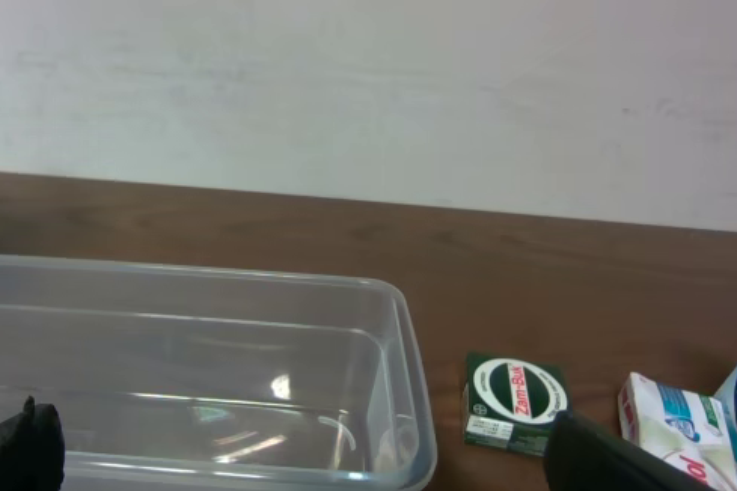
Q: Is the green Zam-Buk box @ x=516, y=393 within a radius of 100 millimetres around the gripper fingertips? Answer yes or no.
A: No
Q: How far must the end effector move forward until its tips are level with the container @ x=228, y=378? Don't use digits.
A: One hundred eighty millimetres
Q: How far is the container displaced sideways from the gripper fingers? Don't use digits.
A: Left: forty-eight millimetres
